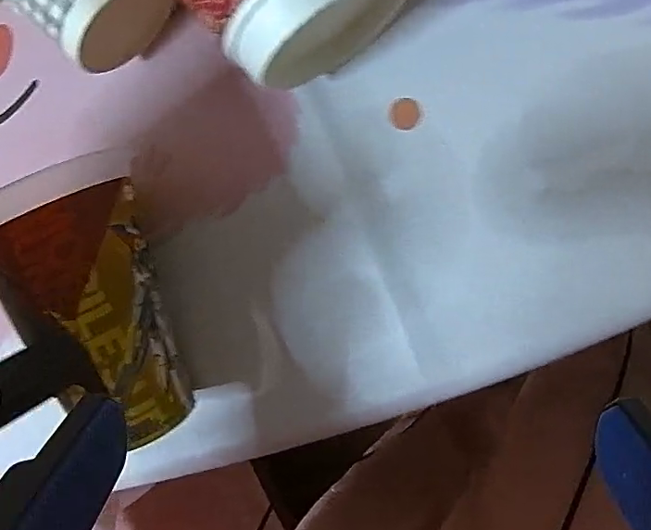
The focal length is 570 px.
Of the two, the point at x=160, y=511 and the point at x=269, y=117, which is closest to the camera?
Answer: point at x=269, y=117
If you stretched a string from the point at x=29, y=299 straight to the point at x=147, y=46, how long would it be, in cm? Roughly is fine. Digits only.
Answer: 14
The point at x=29, y=299 — depth, in cm? Roughly is fine. Digits only.
Answer: 19
Is the point at x=147, y=46 out past 50 centimeters from the camera?
Answer: No
Order the point at x=607, y=186 and the point at x=11, y=51 by distance to the camera: which is closest?
Answer: point at x=607, y=186
